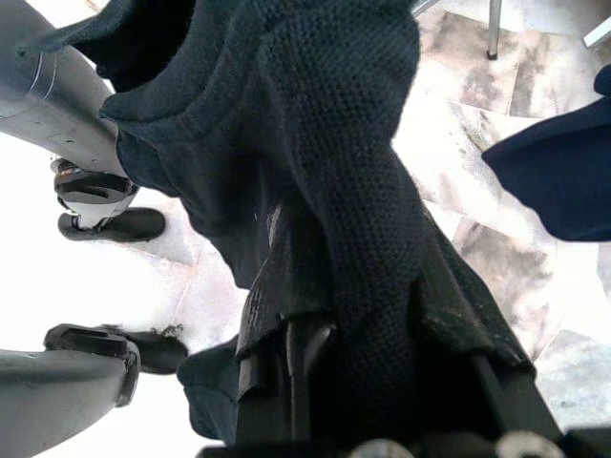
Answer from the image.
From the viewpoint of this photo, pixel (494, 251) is 886 mm away.
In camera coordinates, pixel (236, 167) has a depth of 104 mm.
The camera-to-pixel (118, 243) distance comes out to 711 mm.
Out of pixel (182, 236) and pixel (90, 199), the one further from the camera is pixel (182, 236).
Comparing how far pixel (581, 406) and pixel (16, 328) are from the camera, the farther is pixel (581, 406).
